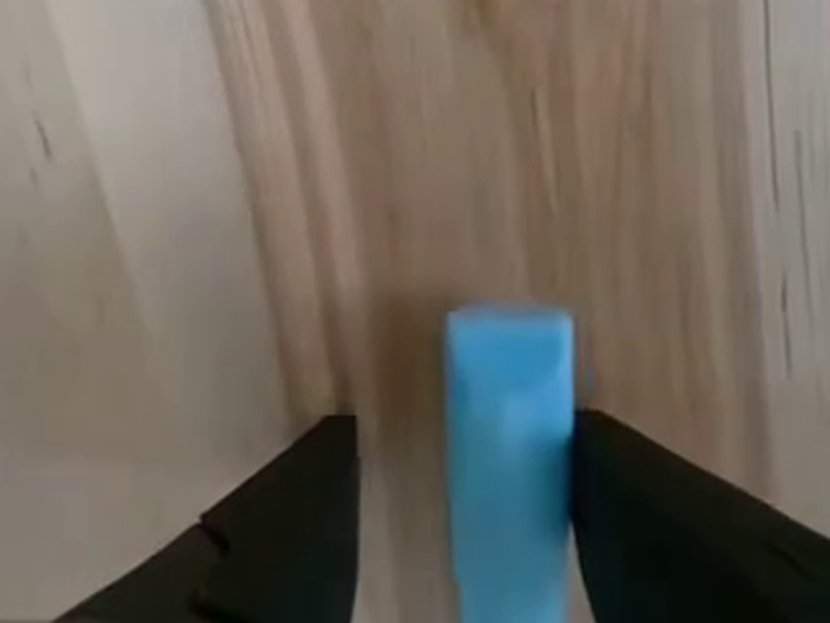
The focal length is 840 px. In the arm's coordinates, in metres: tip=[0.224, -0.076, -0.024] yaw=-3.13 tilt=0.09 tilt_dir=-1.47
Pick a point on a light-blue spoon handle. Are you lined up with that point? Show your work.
Light-blue spoon handle: pixel (512, 395)
Where the gripper would land: (474, 446)
Error right in the image ≈ 0.002 m
Error up in the image ≈ 0.014 m
Image right, in the arm's axes = (cos(yaw), sin(yaw)) = (cos(-3.13), sin(-3.13)) = (-1.000, -0.012)
Image up, in the arm's axes = (-sin(yaw), cos(yaw)) = (0.012, -1.000)
Move = error right · image right + error up · image up = 0.002 · (-1.000, -0.012) + 0.014 · (0.012, -1.000) = (-0.002, -0.014) m
Goal = tip + move = (0.224, -0.076) + (-0.002, -0.014) = (0.222, -0.090) m
Distance to move = √((-0.002)² + (-0.014)²) = 0.014 m
Lined up (within 0.02 m)? 0.014 < 0.02, so yes
